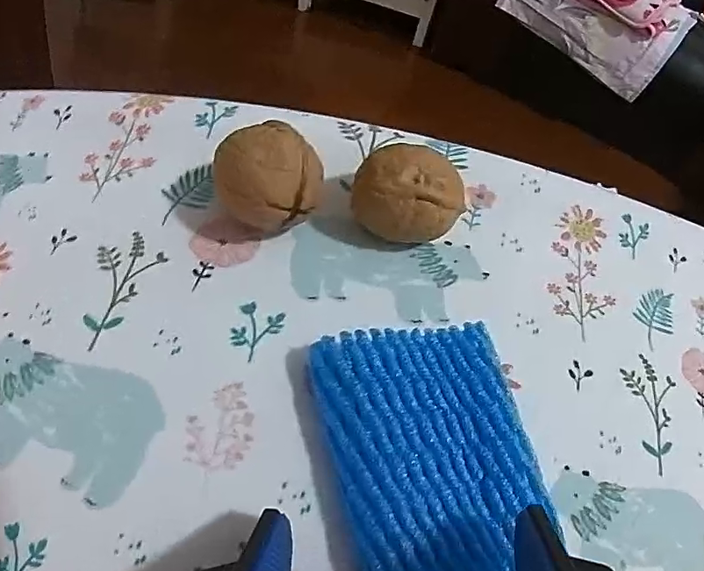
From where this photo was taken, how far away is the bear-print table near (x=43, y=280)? About 16.0 centimetres.
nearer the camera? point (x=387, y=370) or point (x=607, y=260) Point (x=387, y=370).
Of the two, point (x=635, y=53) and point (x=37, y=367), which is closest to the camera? Point (x=37, y=367).
